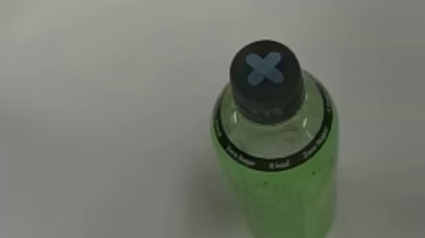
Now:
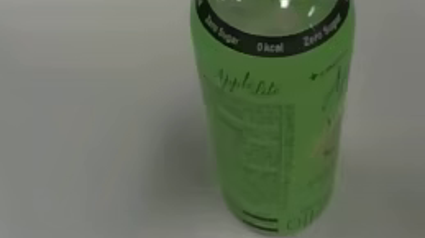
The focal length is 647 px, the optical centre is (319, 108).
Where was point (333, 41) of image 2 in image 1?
[325, 147]
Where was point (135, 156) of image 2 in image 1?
[170, 204]
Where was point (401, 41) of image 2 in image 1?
[374, 63]
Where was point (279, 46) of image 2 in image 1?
[286, 162]
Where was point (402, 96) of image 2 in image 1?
[382, 113]
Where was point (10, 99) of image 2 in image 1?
[54, 170]
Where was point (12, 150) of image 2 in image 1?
[67, 215]
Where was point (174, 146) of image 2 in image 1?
[200, 190]
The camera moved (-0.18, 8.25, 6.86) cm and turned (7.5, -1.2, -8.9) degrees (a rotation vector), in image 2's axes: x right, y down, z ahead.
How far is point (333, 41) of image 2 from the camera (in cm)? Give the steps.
In image 1: (325, 147)
Lens distortion: small
Without the rotation = (325, 147) rotated by (-7.5, 1.2, 8.9) degrees = (326, 234)
Parallax in y = 234 - 41 = 193 px
Pixels from centre = 234 - 108 = 126 px
Depth = (focal length · move down - pixels from centre · move ahead) / parallax = (647 · 8.25 - 126 · 6.86) / 193 = (5337.75 - 864.36) / 193 = 4473.39 / 193 = 23.2 cm
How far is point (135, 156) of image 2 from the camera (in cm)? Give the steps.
In image 1: (170, 204)
Lens distortion: small
Without the rotation = (170, 204) rotated by (-7.5, 1.2, 8.9) degrees = (161, 268)
Parallax in y = 268 - 156 = 112 px
Pixels from centre = 268 - 108 = 160 px
Depth = (focal length · move down - pixels from centre · move ahead) / parallax = (647 · 8.25 - 160 · 6.86) / 112 = (5337.75 - 1097.6) / 112 = 4240.15 / 112 = 37.9 cm
